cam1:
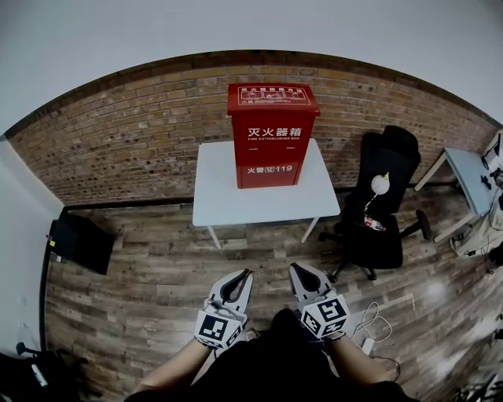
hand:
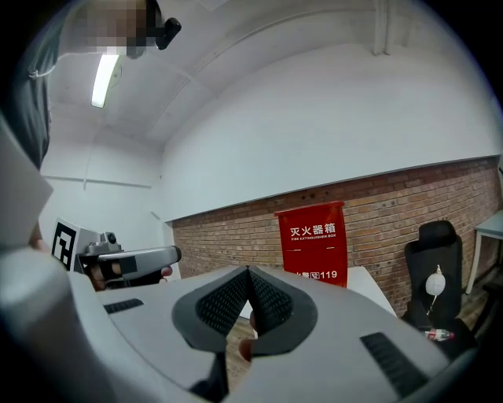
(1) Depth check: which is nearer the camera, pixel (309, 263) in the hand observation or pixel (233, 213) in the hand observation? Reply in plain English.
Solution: Pixel (309, 263) in the hand observation, by the look of it.
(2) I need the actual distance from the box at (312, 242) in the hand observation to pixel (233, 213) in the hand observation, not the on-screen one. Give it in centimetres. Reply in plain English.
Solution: Around 91.8 centimeters.
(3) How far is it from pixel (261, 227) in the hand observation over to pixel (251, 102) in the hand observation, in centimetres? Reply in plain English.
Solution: Just about 135.7 centimeters.
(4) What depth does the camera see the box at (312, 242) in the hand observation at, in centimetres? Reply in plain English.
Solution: Around 54.9 centimeters.
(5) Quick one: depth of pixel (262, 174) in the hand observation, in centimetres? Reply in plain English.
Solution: Estimated at 101.8 centimeters.
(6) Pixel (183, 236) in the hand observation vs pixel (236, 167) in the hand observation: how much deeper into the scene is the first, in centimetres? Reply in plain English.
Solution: It's 64.2 centimeters deeper.
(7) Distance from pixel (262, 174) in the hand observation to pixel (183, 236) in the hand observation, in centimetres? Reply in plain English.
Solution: My estimate is 166.1 centimeters.
